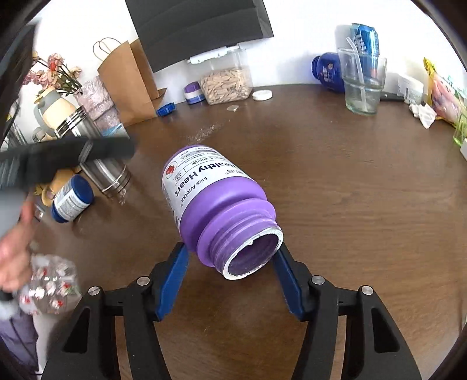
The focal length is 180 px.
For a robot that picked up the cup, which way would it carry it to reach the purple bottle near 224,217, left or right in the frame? Left
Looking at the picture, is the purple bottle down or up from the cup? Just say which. Down
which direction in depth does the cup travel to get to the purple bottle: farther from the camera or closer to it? Closer
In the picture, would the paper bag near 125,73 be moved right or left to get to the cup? Right
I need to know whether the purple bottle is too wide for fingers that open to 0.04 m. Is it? Yes
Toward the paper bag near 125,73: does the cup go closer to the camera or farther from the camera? Farther
